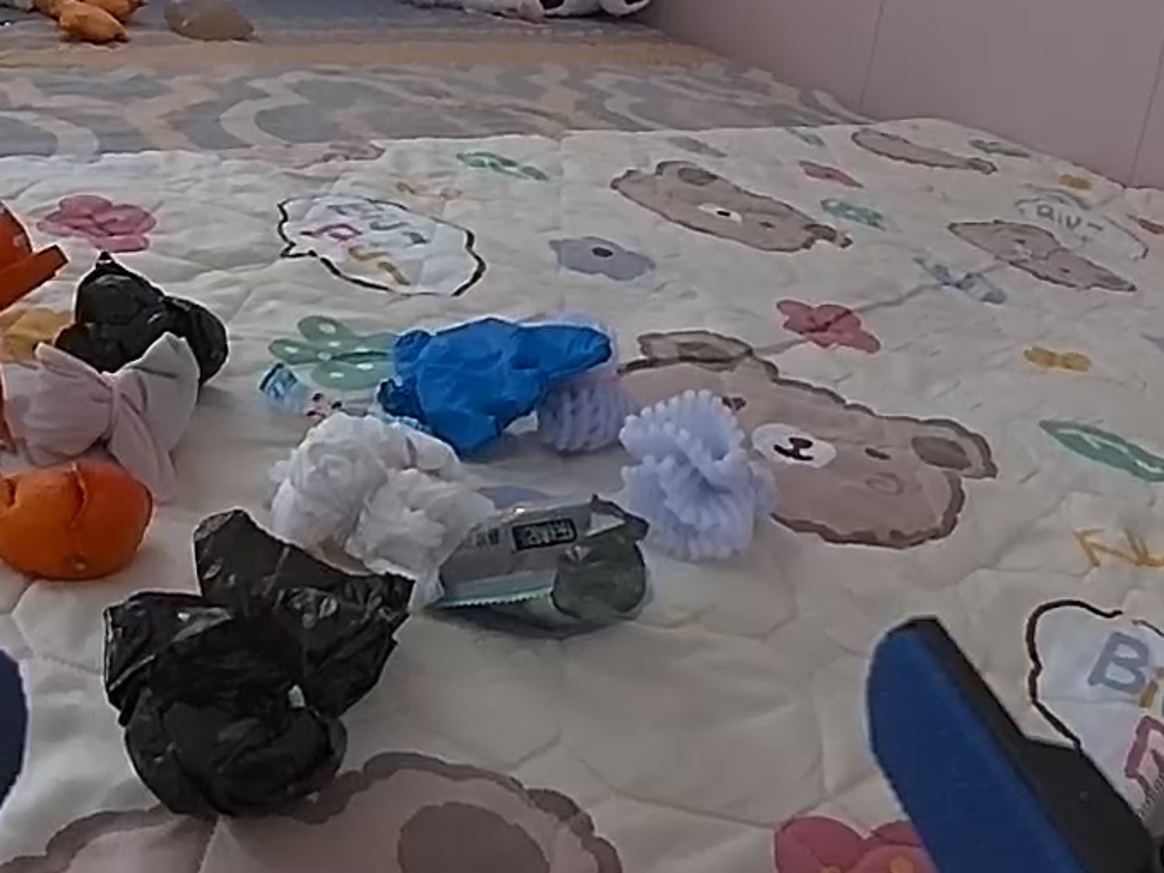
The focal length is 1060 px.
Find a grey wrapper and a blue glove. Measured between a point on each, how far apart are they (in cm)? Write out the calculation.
Grey wrapper: at (548, 564), depth ≈ 36.3 cm
Blue glove: at (488, 375), depth ≈ 50.7 cm
Difference across the image ≈ 6.4 cm
Depth difference = 50.7 - 36.3 = 14.4 cm
Distance = √(difference across the image² + depth difference²) = √(6.4² + 14.4²) = 15.8 cm
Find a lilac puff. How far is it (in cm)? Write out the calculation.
Location: (694, 478)
Edges: (647, 407), (737, 556)
Apparent size = √((737 - 647)² + (556 - 407)²) = 174 px
True size ≈ 7.6 cm
Depth = focal length · true size / apparent size = 1060 · 7.6 / 174 = 46.3 cm
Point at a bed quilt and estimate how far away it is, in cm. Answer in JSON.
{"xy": [788, 247], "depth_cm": 90.8}
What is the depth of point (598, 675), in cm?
36.4
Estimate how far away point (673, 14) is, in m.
2.375
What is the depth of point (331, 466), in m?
0.391
